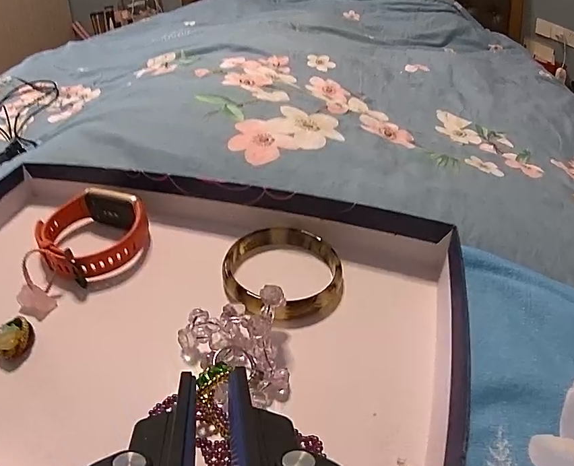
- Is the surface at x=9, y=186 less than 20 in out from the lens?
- yep
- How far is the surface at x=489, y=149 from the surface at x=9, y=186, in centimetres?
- 65.5 cm
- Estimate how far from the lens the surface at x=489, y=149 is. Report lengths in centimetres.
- 61.5 cm
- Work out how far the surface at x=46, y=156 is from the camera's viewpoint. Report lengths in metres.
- 0.459 m
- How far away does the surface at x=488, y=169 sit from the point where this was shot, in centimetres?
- 52.2 cm
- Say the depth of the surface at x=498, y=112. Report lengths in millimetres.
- 759 mm
